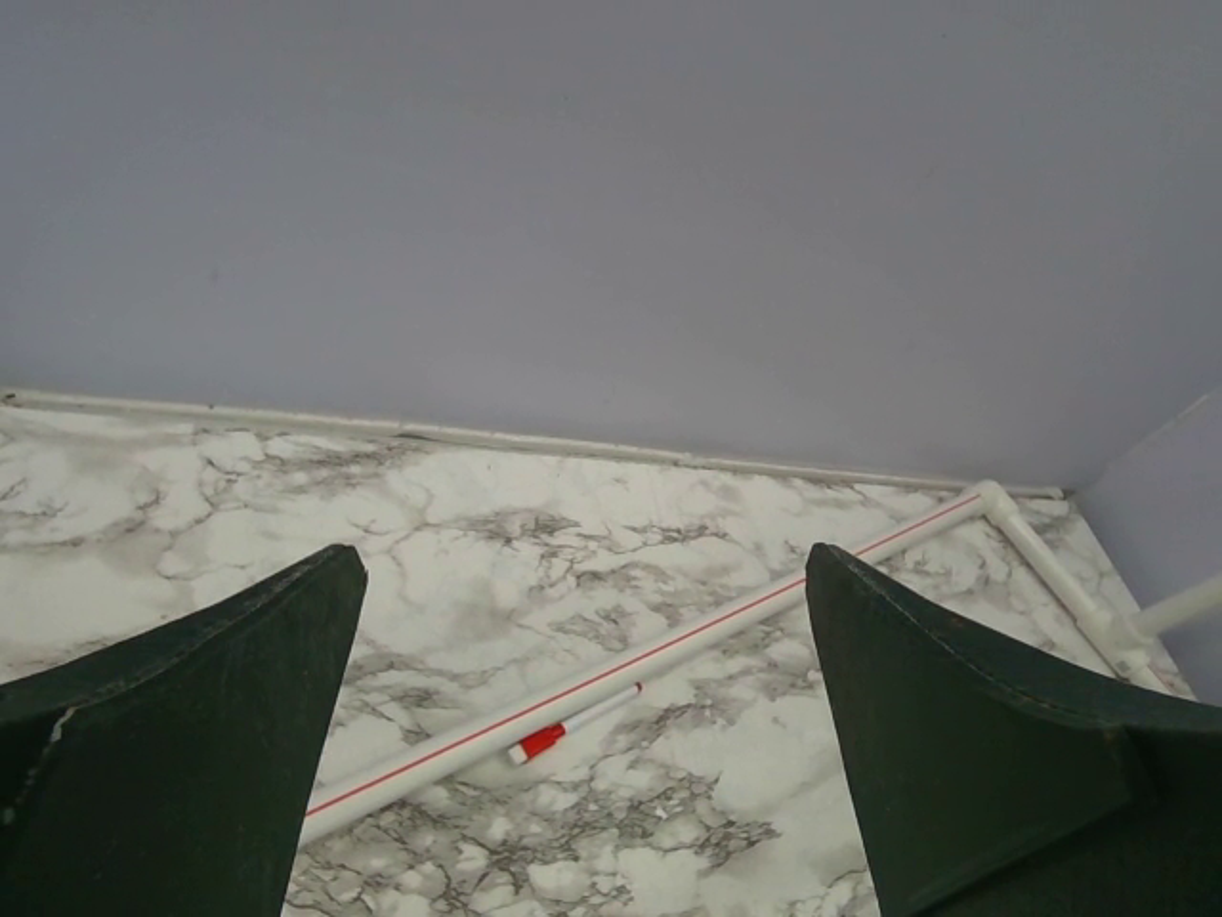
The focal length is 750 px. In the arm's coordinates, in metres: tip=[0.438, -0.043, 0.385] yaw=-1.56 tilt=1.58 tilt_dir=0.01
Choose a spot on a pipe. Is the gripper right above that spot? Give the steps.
Pipe: pixel (346, 801)
Going straight down, the gripper lands at: (361, 909)
Offset right in the picture: about -0.021 m
Offset up in the picture: about 0.048 m
Picture right, in the arm's axes = (cos(yaw), sin(yaw)) = (cos(-1.56), sin(-1.56)) = (0.011, -1.000)
Picture up, in the arm's axes = (-sin(yaw), cos(yaw)) = (1.000, 0.011)
Move = offset right * picture right + offset up * picture up = -0.021 * (0.011, -1.000) + 0.048 * (1.000, 0.011) = (0.048, 0.022) m
New position = tip + move = (0.438, -0.043) + (0.048, 0.022) = (0.486, -0.021) m
Distance to move = sqrt(0.048^2 + 0.022^2) = 0.053 m
Lined up (within 0.02 m)? 0.053 >= 0.02, so no
